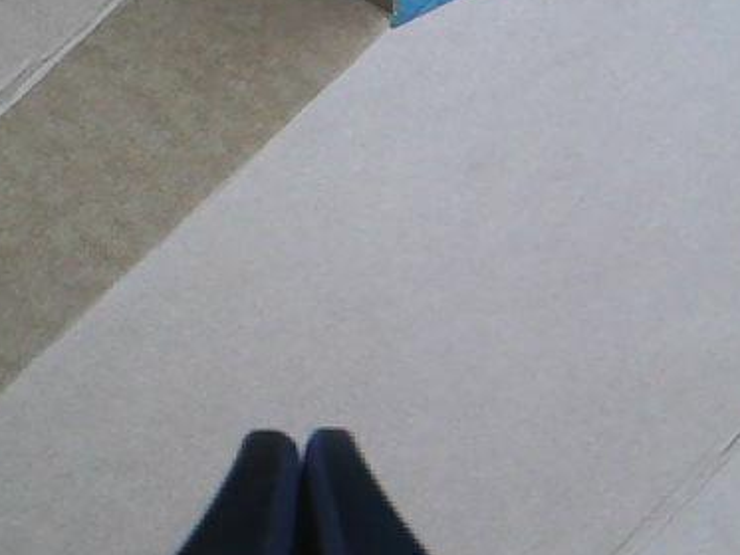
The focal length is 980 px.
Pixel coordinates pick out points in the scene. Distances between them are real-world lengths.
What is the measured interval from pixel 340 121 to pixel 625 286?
12.1 centimetres

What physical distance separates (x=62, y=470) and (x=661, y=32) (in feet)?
0.861

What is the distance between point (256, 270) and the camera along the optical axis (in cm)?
31.7

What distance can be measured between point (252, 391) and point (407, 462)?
63 mm

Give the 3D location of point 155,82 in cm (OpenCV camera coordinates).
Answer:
(-7.5, -6.8, 33.6)

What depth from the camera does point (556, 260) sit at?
36.0 centimetres

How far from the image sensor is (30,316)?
30.6 centimetres

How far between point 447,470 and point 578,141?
128mm

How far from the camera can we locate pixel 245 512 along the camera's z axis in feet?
0.316

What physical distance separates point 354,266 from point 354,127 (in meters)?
0.046

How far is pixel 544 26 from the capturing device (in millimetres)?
364

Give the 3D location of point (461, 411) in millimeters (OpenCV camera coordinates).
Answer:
(31, 47, 348)

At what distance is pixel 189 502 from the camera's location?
31.0 cm

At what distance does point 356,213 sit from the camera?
32.3 cm

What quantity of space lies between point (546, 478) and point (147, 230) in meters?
0.161

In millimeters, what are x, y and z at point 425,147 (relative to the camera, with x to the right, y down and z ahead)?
(19, -44, 332)

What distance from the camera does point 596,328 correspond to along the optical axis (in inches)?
14.06

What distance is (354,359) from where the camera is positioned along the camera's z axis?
0.333 meters
